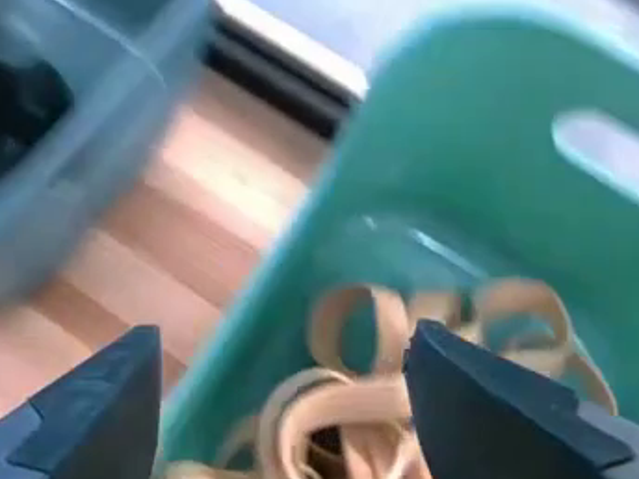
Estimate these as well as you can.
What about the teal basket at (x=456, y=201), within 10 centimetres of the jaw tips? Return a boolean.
false

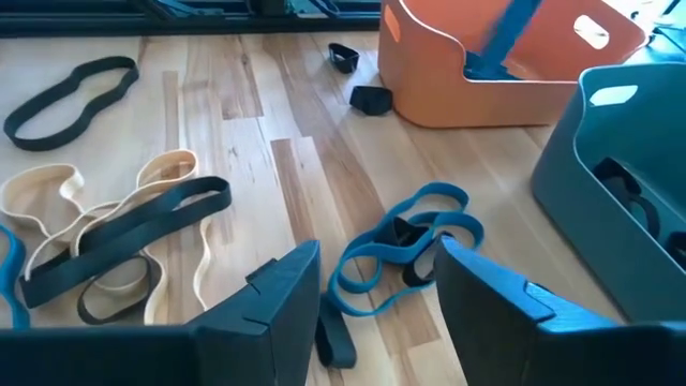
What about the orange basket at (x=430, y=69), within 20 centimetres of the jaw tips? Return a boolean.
false

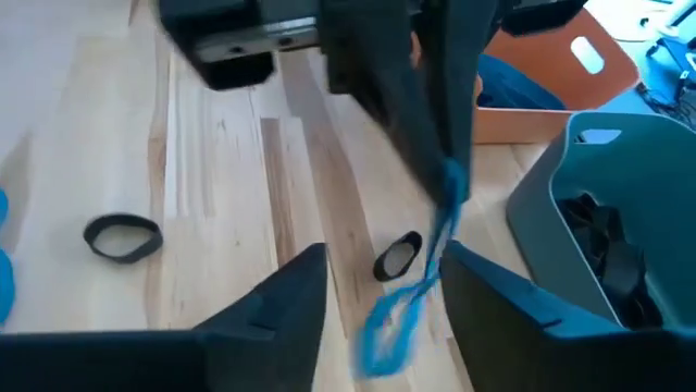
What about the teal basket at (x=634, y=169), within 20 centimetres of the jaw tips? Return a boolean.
false

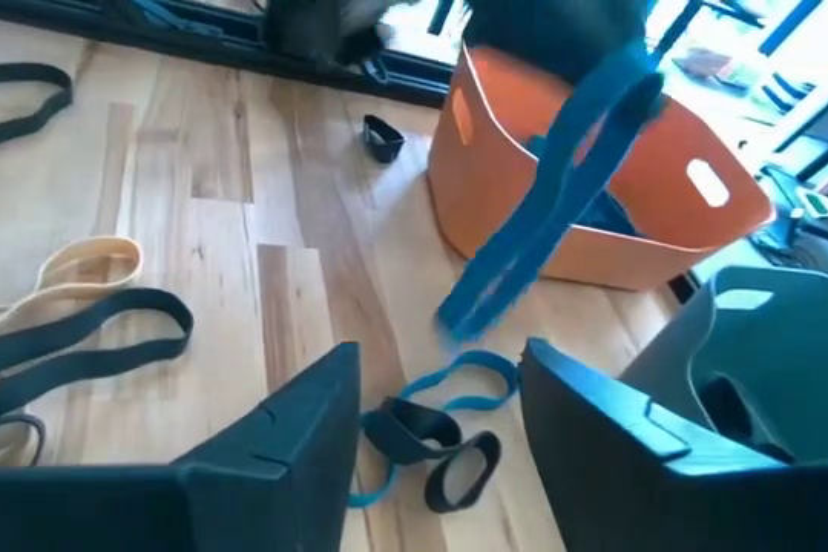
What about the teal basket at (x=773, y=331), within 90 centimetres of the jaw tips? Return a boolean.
true

